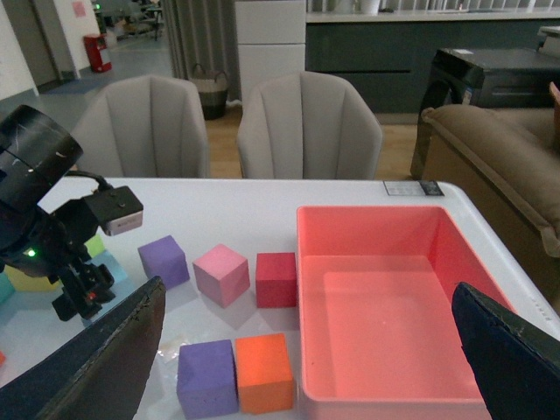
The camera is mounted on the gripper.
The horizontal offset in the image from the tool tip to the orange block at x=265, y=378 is twenty-four millimetres to the left.
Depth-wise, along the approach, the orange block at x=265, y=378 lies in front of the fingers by one hundred fifty-seven millimetres.
